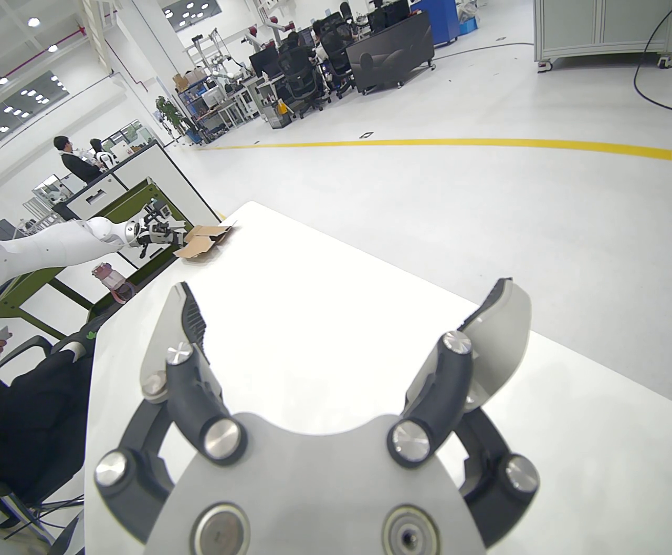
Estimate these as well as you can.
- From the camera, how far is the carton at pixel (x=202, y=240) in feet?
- 2.3 ft
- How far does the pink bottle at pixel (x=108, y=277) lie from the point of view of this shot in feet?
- 3.2 ft
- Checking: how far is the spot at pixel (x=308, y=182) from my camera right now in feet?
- 7.6 ft
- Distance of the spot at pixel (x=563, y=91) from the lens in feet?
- 5.5 ft
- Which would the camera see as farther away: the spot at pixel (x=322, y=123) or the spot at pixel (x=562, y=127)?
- the spot at pixel (x=322, y=123)
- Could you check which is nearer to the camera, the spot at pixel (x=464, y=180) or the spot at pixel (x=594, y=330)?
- the spot at pixel (x=594, y=330)
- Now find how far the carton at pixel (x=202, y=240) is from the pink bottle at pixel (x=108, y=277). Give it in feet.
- 2.0 ft
